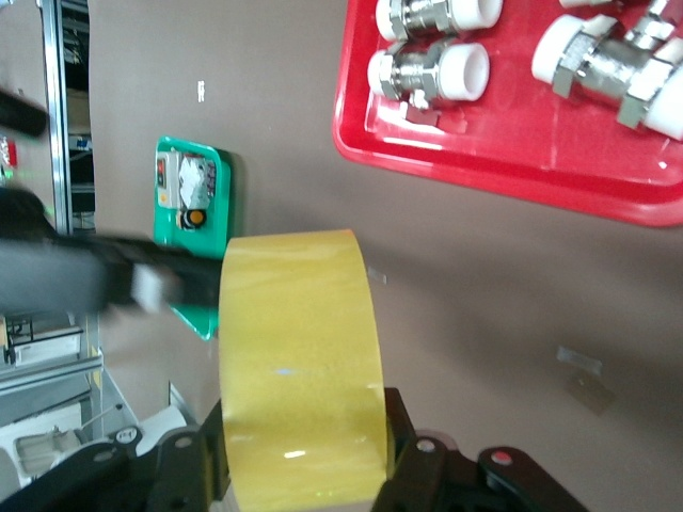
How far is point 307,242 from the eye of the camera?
0.150 metres

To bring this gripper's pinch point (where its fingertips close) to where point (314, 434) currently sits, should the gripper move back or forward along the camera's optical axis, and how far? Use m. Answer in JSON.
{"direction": "back", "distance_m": 0.042}

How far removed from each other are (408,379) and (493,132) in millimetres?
260

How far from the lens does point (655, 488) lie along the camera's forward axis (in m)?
0.289

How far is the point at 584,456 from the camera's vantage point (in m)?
0.320

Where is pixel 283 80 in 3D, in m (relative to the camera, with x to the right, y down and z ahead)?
(-0.080, -0.232, 0.538)

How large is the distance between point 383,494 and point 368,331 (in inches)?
1.88

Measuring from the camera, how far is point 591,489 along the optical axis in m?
0.319

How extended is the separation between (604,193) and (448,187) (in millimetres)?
133

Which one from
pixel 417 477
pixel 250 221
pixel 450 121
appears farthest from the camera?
pixel 250 221

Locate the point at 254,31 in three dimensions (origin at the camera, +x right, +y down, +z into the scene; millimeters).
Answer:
(-125, -316, 572)

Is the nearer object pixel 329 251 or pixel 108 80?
pixel 329 251

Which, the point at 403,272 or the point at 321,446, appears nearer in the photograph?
the point at 321,446

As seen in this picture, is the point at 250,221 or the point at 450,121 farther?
the point at 250,221

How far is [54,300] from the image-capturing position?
21.4 centimetres

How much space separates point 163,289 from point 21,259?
69 millimetres

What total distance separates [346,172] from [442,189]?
130 millimetres

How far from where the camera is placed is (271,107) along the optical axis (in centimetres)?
56.2

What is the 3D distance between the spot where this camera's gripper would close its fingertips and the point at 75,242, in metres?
0.170

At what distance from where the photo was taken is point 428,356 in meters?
0.418

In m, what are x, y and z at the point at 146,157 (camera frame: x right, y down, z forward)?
(-0.440, -0.224, 0.914)

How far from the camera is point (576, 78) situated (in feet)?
0.855

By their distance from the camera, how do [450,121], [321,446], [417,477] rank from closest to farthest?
[417,477], [321,446], [450,121]

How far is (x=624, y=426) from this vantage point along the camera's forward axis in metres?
0.298

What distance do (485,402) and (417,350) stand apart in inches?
3.22

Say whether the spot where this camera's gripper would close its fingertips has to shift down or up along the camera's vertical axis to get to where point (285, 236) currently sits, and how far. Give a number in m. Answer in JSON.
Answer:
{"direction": "up", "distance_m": 0.068}

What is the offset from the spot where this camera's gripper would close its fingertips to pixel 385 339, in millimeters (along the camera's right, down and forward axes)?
(57, 31, 294)
